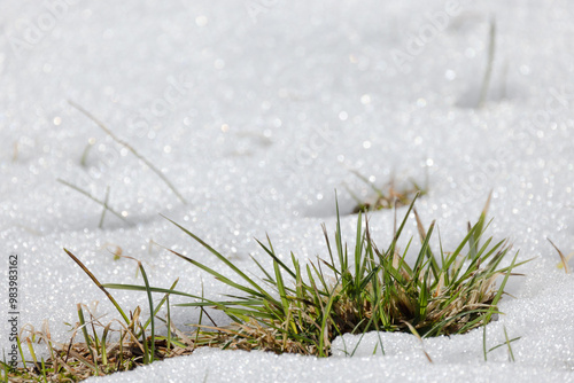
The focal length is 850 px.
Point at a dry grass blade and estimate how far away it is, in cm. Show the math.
Pixel: (130, 149)
Opposite edges: (68, 100), (186, 201)
Span in the image = √((186 - 68)² + (201 - 100)²) = 155 px
Real span ≈ 12.5 cm
Distance = focal length · real span / span in the image = 850 · 12.5 / 155 = 68.5 cm
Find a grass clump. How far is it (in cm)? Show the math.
Pixel: (358, 290)
Opposite edges: (117, 287), (510, 273)
Span in the image = √((510 - 117)² + (287 - 273)²) = 393 px
Real span ≈ 25.0 cm
Distance = focal length · real span / span in the image = 850 · 25.0 / 393 = 54.1 cm
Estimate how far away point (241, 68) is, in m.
0.852
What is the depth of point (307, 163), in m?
0.737
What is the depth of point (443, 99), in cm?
81.4
